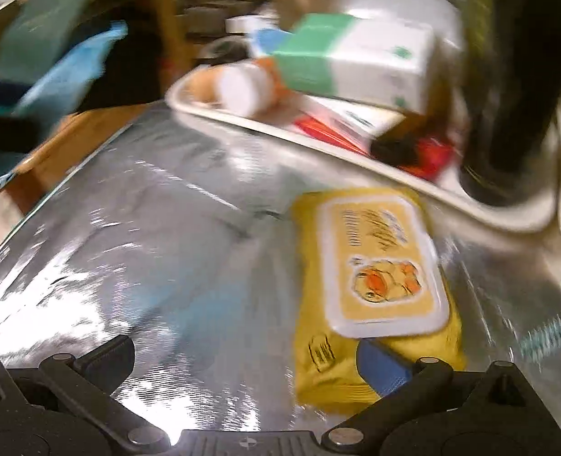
I'd like to know which is nearer the camera: point (269, 290) or point (28, 9). Reply in plain English. The closer one is point (269, 290).
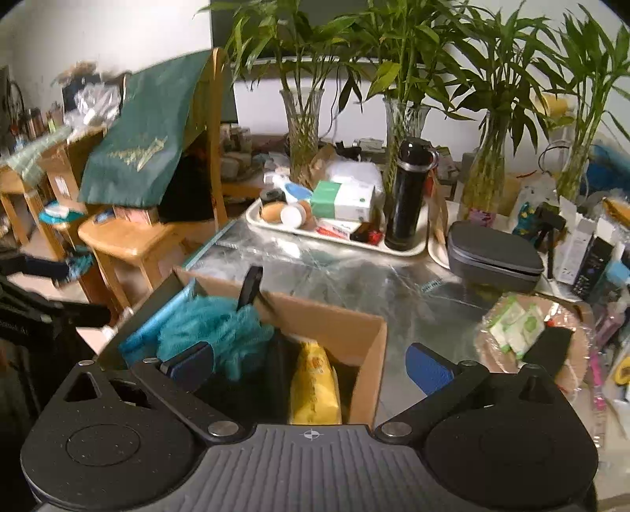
I'd like to know which is nearer the camera: point (352, 175) or point (227, 168). Reply in plain English. The closer one is point (352, 175).
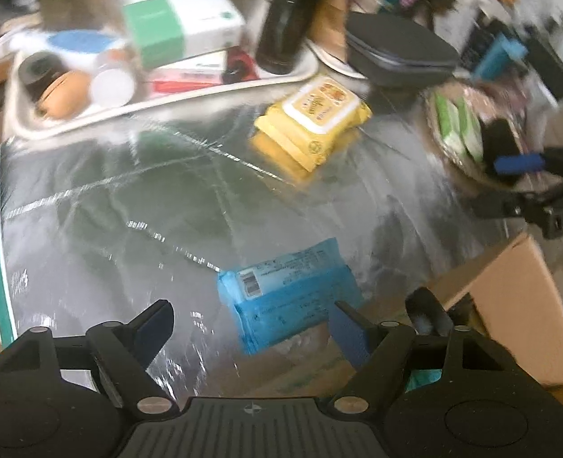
I'd like to know which is nearer the camera: point (470, 210) or point (142, 101). Reply in plain English. The closer one is point (142, 101).
